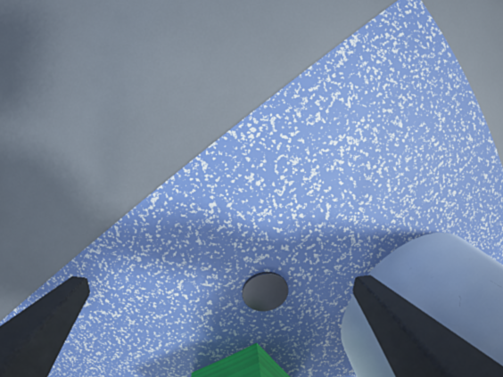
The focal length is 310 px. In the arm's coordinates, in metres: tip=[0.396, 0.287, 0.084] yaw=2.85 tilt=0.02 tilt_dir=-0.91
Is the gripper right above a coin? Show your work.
Coin: pixel (265, 291)
Where the gripper would land: (222, 258)
Offset right in the image ~ 0.018 m
Offset up in the image ~ -0.015 m
Image right, in the arm's axes = (cos(yaw), sin(yaw)) = (cos(2.85), sin(2.85)) = (-0.958, 0.287)
Image up, in the arm's axes = (-sin(yaw), cos(yaw)) = (-0.287, -0.958)
Move = offset right * image right + offset up * image up = 0.018 * (-0.958, 0.287) + (-0.015) * (-0.287, -0.958) = (-0.013, 0.020) m
Target = tip + move = (0.396, 0.287) + (-0.013, 0.020) = (0.383, 0.307) m
Distance to move = sqrt((-0.013)**2 + 0.020**2) = 0.024 m
Lined up (within 0.02 m)? 0.024 >= 0.02, so no
